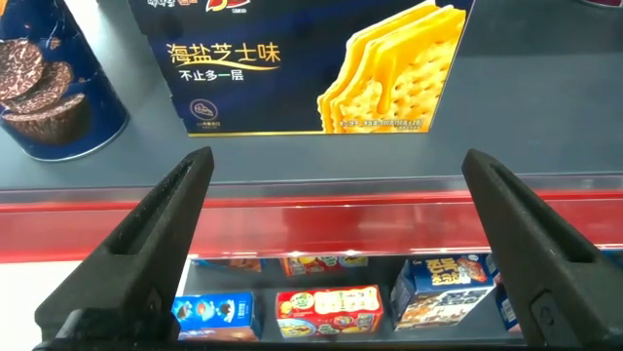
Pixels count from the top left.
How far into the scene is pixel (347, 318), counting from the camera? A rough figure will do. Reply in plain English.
Close to 0.43 metres.
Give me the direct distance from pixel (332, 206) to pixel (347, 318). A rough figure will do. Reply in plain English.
~0.31 metres
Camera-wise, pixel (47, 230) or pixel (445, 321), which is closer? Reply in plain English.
Pixel (47, 230) sits closer.
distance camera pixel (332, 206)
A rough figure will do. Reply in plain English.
The camera is 0.18 metres from pixel (332, 206).
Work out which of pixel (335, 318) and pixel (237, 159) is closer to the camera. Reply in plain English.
Pixel (237, 159) sits closer.
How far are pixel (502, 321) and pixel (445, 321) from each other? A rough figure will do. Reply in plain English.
Straight line: 0.11 metres.
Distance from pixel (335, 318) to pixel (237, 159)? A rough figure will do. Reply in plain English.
Around 0.32 metres.
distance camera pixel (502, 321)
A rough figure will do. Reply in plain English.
Roughly 0.49 metres from the viewpoint.
